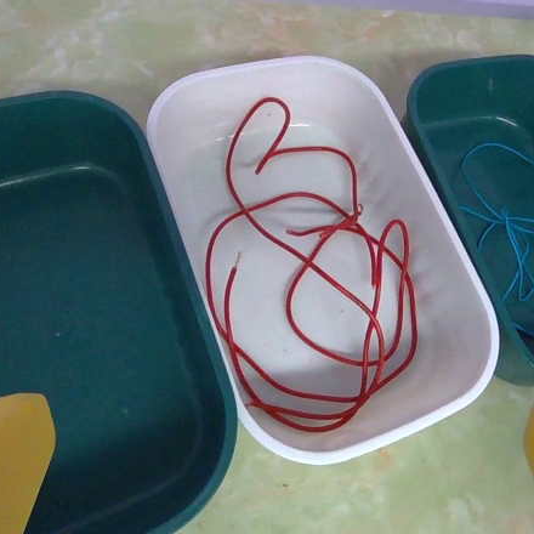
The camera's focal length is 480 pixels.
**Question:** Would the dark green plastic tub @ x=465, y=91 survive a crop that discards the left half of the image?
**Answer:** yes

**Question:** In a list sorted by increasing x-coordinate, would an object exactly at the image centre come before or after the white oval plastic tub @ x=380, y=134?
**Answer:** before

**Question:** Which side of the white oval plastic tub @ x=380, y=134 do I nudge, right or left, so it ends up farther from the middle of the image?
**Answer:** left

